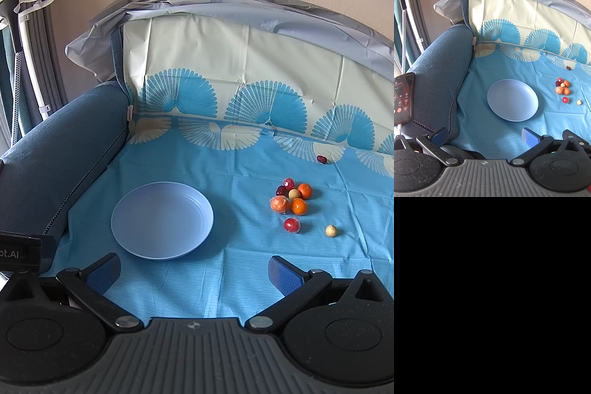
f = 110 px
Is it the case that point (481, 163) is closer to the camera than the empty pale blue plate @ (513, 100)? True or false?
true

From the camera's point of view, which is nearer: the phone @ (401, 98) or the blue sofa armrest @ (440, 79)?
the phone

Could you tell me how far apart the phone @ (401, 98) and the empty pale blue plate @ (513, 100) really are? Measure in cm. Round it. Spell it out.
thirty-eight centimetres

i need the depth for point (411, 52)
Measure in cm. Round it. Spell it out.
sixty-five centimetres

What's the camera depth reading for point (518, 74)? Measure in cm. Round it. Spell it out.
fifty-five centimetres

